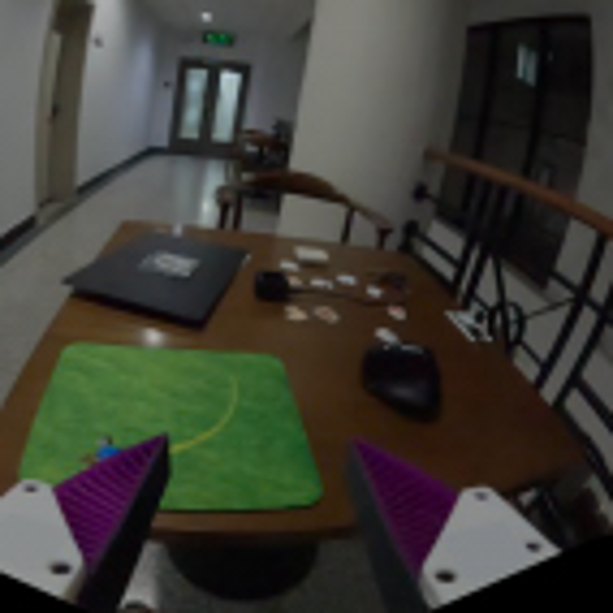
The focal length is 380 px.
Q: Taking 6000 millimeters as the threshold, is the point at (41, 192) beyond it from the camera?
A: No.
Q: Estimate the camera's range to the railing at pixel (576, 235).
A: 3163 millimeters.
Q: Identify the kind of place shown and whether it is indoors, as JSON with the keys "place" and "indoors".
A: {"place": "hallway", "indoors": true}
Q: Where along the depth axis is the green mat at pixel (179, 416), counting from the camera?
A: 330 millimeters.
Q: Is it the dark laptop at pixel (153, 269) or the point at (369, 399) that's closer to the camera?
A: The point at (369, 399).
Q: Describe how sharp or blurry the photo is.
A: The photo is somewhat blurry and low in detail.
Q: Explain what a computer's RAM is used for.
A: RAM temporarily holds the data and programs that a computer is actively using.
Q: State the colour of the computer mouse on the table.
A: The computer mouse is black.
